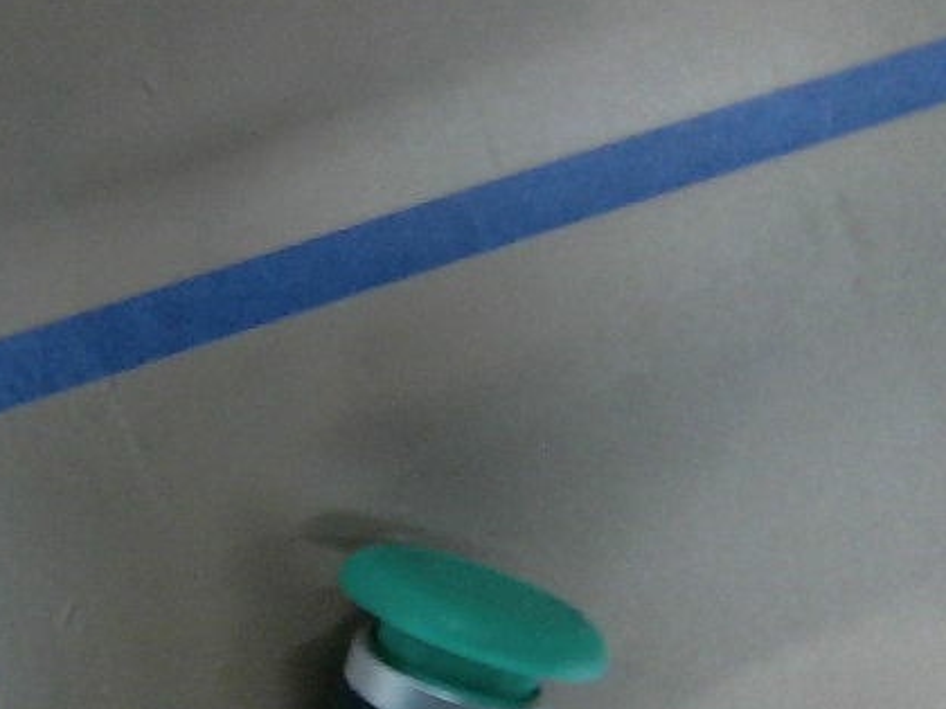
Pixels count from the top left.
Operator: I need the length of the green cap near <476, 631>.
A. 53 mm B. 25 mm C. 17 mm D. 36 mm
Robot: D.
